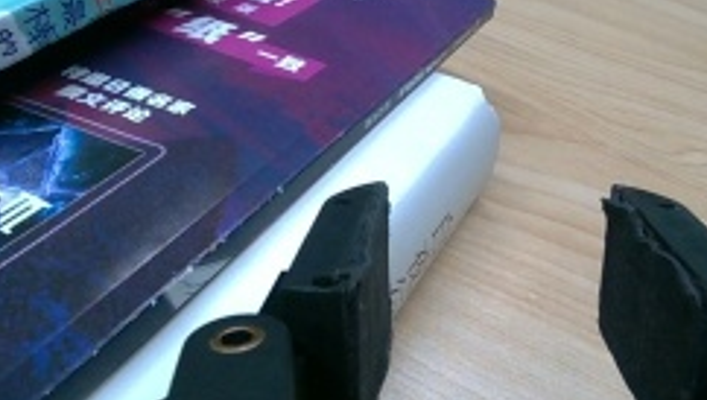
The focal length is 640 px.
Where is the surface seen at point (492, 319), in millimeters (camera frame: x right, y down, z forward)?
(38, 33, 169)

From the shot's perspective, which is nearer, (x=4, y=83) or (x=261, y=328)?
(x=261, y=328)

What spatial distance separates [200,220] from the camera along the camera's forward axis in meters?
0.127

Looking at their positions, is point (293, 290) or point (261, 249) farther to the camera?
point (261, 249)

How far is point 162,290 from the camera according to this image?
115mm

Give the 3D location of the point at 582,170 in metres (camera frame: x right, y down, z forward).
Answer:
(0.081, -0.010, 0.215)

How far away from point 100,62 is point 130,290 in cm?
7.1

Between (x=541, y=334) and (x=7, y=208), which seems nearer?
(x=7, y=208)

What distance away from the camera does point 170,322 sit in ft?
0.389

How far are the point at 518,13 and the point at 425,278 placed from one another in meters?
0.170

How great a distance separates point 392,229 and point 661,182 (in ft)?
0.402

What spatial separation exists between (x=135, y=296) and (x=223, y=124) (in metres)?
0.049

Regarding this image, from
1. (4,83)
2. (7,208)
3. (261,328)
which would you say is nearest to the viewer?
(261,328)

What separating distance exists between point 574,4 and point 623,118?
0.305 ft

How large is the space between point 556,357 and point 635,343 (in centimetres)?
7.8

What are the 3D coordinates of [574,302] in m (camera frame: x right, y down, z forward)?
(0.063, 0.029, 0.174)

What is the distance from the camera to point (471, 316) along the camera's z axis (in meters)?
0.169

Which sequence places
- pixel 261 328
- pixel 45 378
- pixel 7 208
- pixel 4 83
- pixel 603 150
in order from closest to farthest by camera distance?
pixel 261 328 → pixel 45 378 → pixel 7 208 → pixel 4 83 → pixel 603 150

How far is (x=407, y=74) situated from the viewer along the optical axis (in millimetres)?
170

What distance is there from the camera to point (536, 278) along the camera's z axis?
0.590 feet

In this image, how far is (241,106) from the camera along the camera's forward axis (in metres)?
0.154

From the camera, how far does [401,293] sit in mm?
154

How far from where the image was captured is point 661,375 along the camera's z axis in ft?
0.257
